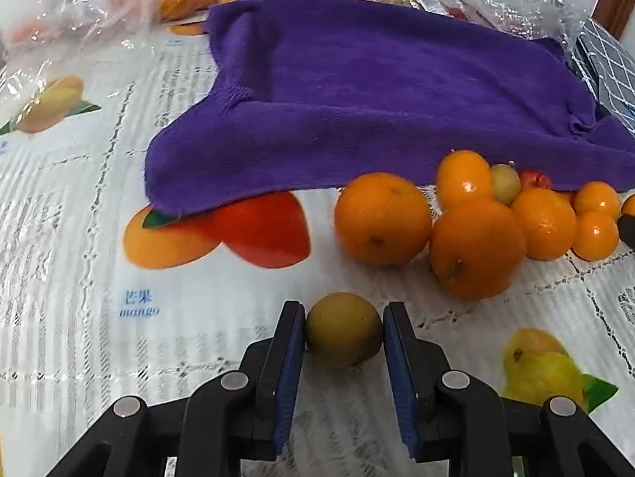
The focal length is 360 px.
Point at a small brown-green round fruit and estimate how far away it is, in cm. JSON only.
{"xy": [344, 325], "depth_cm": 10.6}
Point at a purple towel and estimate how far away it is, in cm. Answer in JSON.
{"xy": [327, 90], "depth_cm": 23.4}
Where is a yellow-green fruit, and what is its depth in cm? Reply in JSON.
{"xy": [545, 376], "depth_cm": 12.7}
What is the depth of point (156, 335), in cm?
11.5
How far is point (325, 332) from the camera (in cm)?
10.6
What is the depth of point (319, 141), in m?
0.163
